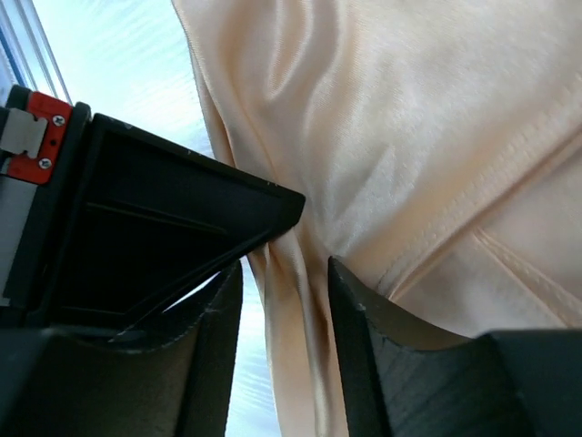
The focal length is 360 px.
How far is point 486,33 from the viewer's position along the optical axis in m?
0.093

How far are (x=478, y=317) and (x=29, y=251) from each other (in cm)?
13.4

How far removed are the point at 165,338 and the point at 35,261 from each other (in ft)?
0.144

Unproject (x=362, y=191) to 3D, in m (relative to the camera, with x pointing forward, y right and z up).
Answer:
(0.131, 0.027, 0.010)

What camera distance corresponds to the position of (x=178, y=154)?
0.109m

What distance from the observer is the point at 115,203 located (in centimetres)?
10.6

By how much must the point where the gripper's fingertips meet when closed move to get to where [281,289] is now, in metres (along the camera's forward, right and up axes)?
(0.014, -0.002, -0.011)

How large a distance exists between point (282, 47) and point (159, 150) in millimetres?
62

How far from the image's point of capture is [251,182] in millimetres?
130

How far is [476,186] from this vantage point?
10.5 cm

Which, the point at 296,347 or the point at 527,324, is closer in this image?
the point at 527,324

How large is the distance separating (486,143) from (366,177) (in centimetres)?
4.1

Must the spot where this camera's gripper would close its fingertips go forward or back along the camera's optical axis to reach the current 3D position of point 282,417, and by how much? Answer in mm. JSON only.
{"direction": "forward", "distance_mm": 37}

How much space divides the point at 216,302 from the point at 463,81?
94 mm

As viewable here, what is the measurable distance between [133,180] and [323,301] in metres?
0.092

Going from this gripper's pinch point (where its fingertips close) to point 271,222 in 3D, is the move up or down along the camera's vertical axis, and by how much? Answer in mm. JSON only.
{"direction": "up", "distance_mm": 19}

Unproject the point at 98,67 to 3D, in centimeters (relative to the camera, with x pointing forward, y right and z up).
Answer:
(21.6, -11.7, 9.3)

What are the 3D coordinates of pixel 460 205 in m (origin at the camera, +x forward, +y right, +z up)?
(0.109, 0.053, 0.004)

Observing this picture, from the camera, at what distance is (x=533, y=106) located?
92 mm

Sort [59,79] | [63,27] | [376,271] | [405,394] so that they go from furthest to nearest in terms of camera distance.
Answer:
[59,79] → [63,27] → [376,271] → [405,394]

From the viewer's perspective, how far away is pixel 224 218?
0.128m

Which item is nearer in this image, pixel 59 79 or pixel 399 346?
pixel 399 346

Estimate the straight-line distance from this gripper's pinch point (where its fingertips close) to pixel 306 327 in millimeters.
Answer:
32

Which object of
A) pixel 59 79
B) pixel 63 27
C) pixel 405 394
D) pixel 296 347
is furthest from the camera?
pixel 59 79

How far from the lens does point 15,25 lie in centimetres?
25.9

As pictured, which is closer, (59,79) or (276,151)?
(276,151)

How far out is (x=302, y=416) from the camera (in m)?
0.180
